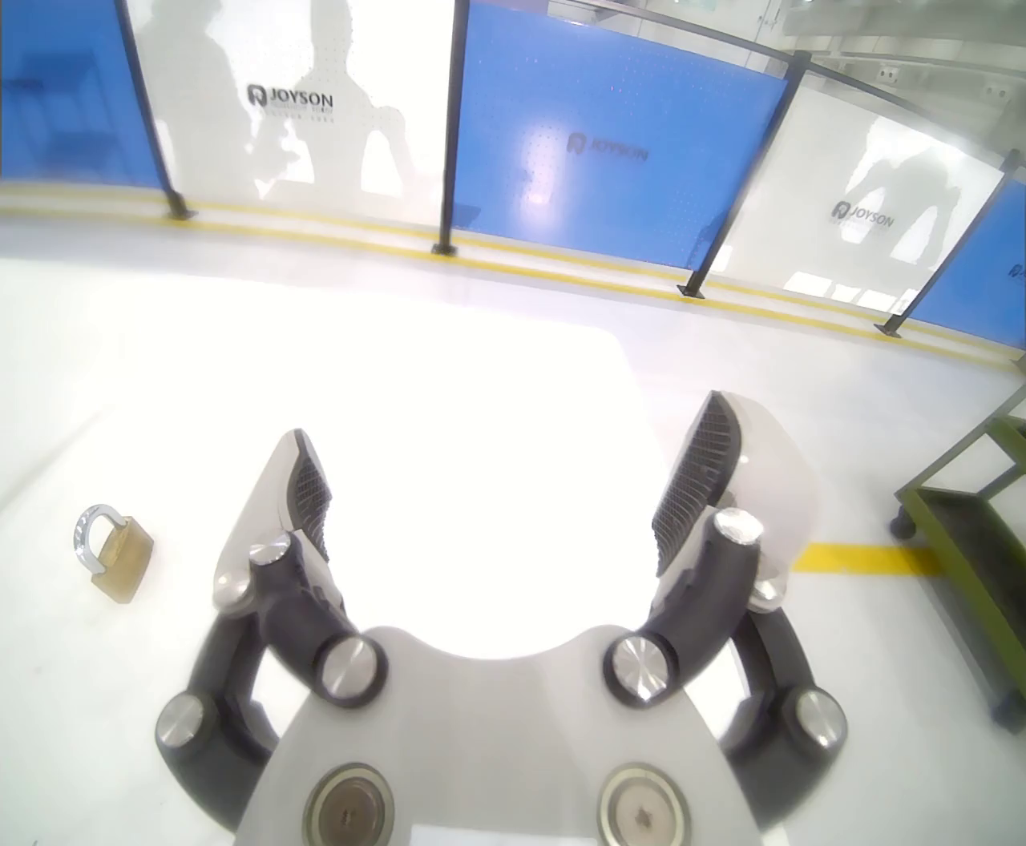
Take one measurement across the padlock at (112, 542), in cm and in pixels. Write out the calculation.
True size ~ 4.1 cm
Edges: (93, 583), (125, 518)
Size in pixels = sqrt((125 - 93)**2 + (583 - 518)**2) = 72 px
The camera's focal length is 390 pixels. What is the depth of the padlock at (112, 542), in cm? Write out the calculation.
Distance from the camera = focal length * true size / size in pixels = 390 * 4.1 / 72 = 22.2 cm
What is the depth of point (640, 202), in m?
1.96
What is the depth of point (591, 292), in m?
2.08
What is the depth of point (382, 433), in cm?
36.2
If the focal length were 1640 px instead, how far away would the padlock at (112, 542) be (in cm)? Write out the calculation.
Distance from the camera = focal length * true size / size in pixels = 1640 * 4.1 / 72 = 93.4 cm
